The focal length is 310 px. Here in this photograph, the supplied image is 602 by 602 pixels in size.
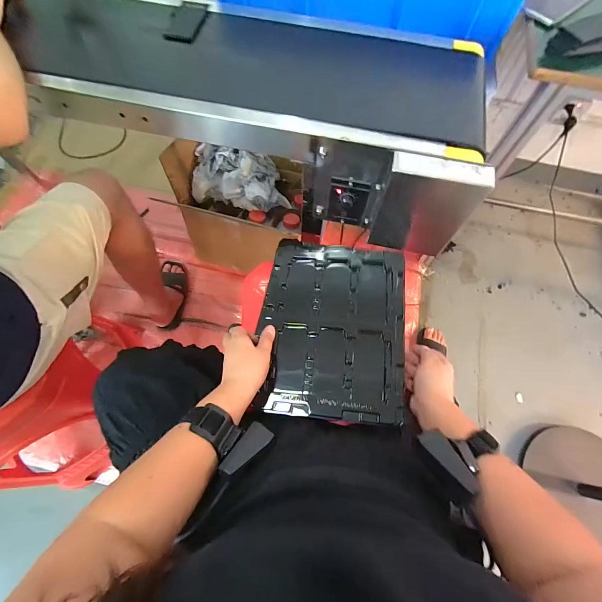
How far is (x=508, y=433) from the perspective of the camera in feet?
3.212

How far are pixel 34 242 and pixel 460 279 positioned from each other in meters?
1.247

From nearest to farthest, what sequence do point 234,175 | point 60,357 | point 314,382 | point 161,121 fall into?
point 314,382 < point 60,357 < point 161,121 < point 234,175

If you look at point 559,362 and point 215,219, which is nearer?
point 215,219

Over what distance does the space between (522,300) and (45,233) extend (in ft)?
4.631

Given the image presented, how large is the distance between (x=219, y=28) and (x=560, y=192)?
1.519 m

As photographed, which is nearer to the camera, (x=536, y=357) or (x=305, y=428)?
(x=305, y=428)

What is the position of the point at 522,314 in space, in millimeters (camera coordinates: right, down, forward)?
(810, 48, 1140)

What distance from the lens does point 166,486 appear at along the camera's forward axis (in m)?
0.289

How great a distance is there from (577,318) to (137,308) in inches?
62.88

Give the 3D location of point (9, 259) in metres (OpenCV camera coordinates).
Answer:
(-0.441, -0.063, 0.473)

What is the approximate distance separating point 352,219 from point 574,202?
139.8cm

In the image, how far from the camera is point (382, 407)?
0.443 m

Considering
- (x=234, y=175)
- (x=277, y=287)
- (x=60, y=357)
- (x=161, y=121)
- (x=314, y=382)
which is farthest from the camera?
(x=234, y=175)

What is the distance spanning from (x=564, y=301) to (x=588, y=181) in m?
0.564

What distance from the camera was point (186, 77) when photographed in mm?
532

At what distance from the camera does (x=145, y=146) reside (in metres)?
1.403

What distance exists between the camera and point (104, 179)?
0.711m

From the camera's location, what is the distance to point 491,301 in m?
1.164

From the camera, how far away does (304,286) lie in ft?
1.715

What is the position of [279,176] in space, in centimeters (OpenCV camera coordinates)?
(-7.2, -41.7, 104.9)

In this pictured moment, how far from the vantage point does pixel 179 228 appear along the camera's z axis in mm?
1358

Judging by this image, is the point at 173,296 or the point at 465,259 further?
the point at 465,259
